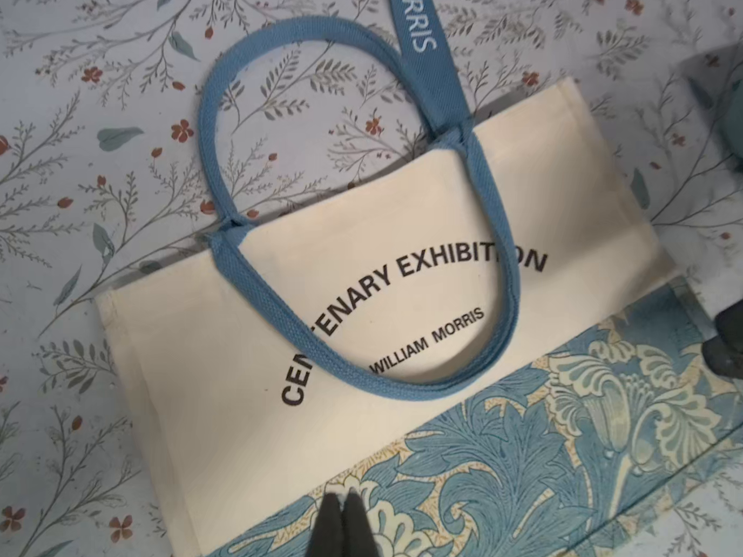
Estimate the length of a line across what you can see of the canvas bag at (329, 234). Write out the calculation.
Physical span: about 37.5 cm
Opposite edges: (116, 361), (576, 89)
Apparent span = sqrt((576 - 116)^2 + (361 - 89)^2) = 534 px
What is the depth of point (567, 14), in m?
0.31
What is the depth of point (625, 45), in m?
0.31
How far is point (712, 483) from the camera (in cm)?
23.9
